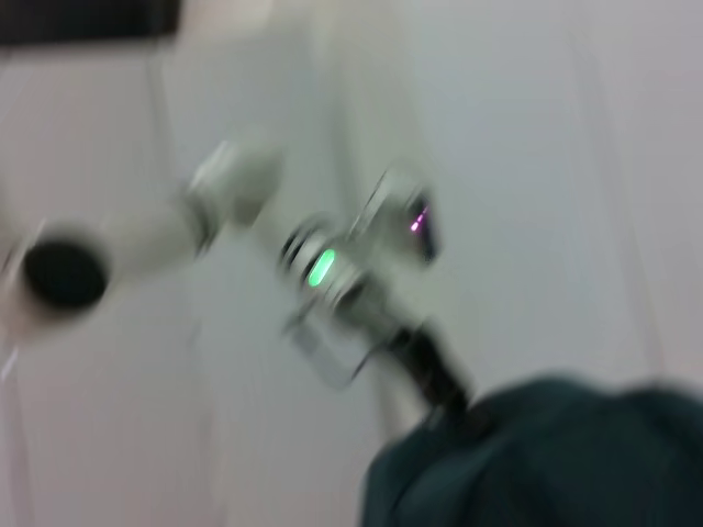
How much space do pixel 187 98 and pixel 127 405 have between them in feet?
2.078

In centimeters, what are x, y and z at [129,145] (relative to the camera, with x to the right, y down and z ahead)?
(-47.0, -24.7, 137.1)

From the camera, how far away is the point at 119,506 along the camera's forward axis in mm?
1308

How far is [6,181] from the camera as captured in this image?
1.349m

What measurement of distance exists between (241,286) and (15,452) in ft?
1.765

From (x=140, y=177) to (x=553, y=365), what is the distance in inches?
36.44

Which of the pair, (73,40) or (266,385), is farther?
(73,40)

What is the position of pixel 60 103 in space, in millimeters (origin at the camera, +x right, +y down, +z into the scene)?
(-607, -331, 1369)

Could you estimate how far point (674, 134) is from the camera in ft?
2.048

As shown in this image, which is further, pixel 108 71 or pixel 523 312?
pixel 108 71

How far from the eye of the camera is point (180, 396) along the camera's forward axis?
1326 millimetres

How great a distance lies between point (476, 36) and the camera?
87.2 cm

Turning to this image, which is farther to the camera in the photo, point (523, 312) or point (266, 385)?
point (266, 385)

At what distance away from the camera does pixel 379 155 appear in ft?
3.841

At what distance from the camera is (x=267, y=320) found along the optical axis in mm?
1350

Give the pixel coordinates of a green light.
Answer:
[324,269]

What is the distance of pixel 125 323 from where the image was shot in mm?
1335

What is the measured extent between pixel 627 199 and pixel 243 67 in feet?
3.083
